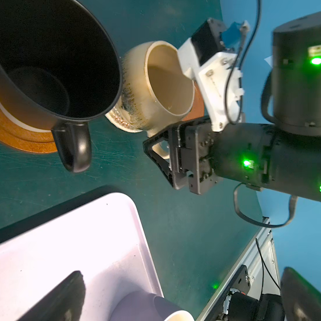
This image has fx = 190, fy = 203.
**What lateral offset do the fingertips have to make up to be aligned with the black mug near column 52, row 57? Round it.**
13 centimeters to the left

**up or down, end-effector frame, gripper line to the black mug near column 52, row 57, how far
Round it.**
9 centimeters up

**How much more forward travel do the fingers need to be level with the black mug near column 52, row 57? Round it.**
16 centimeters

